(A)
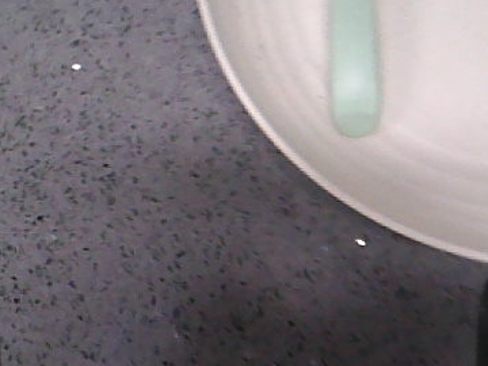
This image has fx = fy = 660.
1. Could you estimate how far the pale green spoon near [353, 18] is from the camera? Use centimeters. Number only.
24.3
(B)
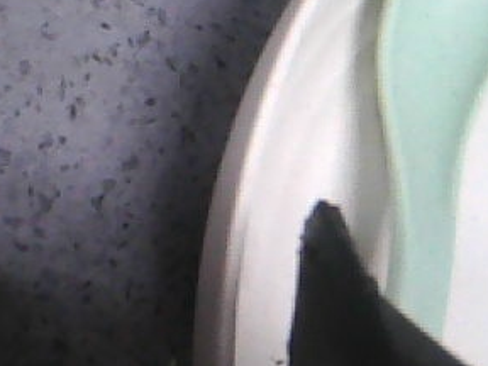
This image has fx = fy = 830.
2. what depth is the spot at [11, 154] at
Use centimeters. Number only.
13.9
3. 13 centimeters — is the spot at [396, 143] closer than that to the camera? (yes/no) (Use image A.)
No
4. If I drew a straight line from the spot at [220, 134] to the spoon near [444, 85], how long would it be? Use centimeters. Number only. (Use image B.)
5.1
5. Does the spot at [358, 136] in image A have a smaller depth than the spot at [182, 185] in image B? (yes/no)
No
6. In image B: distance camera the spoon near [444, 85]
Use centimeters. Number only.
18.5
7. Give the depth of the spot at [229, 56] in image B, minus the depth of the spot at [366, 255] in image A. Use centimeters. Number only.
-5.9
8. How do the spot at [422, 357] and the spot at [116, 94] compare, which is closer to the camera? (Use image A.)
spot at [422, 357]
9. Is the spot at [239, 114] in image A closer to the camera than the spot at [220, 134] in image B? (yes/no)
No
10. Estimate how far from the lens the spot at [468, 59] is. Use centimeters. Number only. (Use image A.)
24.3
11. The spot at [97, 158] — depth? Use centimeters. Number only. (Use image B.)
15.0
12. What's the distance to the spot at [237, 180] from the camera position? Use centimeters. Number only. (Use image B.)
13.5
